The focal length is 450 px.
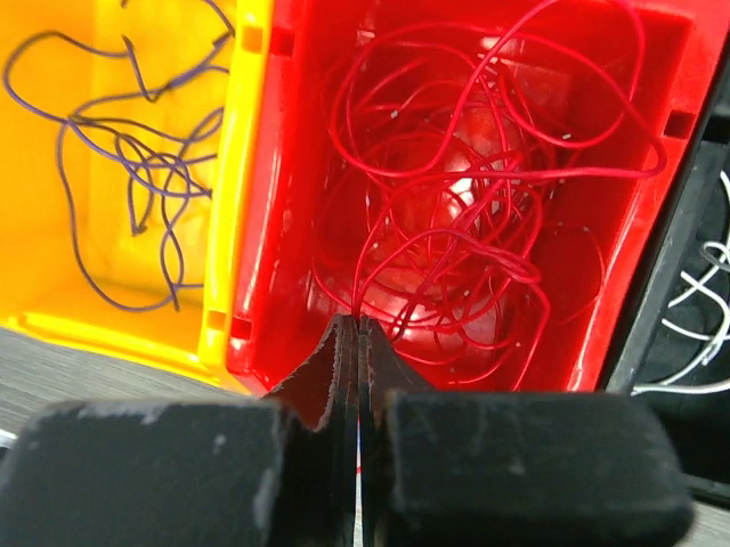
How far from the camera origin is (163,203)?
220 millimetres

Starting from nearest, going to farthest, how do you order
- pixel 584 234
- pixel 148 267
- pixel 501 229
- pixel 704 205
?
pixel 704 205
pixel 584 234
pixel 501 229
pixel 148 267

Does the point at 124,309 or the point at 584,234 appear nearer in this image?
the point at 584,234

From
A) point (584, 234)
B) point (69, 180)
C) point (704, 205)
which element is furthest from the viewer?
point (69, 180)

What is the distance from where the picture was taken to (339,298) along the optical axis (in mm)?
214

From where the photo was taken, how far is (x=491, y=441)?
0.032m

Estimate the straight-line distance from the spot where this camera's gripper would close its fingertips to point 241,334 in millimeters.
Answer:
38

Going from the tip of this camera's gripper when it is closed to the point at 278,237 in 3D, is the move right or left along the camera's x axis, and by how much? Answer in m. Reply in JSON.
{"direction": "left", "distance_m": 0.026}

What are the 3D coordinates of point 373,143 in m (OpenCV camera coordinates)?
(0.003, -0.057, 0.193)

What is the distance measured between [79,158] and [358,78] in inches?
5.50

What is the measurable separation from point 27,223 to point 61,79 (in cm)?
6.4

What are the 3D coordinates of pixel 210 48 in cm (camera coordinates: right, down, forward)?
(-7.0, -10.2, 19.9)

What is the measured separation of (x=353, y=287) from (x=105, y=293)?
127 mm

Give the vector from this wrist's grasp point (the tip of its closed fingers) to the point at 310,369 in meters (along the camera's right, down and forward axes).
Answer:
(-0.009, 0.003, -0.050)

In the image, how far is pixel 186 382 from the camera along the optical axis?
24.8cm

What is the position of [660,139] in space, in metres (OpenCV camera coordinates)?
(0.080, -0.037, 0.120)

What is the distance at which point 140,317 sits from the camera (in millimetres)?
212

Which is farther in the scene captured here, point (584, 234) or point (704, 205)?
point (584, 234)

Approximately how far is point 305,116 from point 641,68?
0.330 ft

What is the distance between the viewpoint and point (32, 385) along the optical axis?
0.262m

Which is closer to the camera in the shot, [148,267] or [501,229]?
[501,229]

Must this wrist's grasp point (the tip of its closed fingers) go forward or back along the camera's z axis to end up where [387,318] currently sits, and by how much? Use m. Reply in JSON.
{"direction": "forward", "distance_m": 0.067}

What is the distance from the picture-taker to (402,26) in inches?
6.56

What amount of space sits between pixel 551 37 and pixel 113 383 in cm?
27.2

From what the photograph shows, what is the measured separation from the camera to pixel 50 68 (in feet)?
0.606

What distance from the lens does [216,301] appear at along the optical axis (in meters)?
0.147

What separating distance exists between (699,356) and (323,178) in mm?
188
